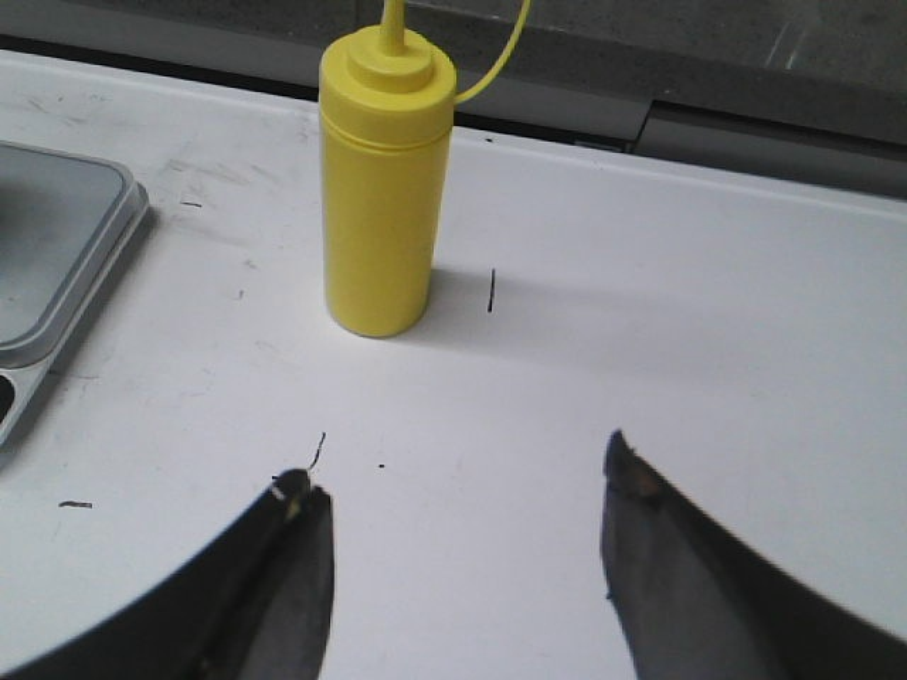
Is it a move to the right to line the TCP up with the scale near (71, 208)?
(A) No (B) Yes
(A)
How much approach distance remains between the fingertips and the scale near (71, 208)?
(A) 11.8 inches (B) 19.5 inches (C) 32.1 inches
(A)
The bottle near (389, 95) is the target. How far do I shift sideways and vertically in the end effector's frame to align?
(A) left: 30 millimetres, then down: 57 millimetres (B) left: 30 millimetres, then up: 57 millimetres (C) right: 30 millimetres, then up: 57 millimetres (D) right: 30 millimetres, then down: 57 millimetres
(B)
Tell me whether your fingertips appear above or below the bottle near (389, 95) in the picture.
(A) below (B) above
(A)
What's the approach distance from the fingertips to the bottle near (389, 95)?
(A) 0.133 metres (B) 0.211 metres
(B)
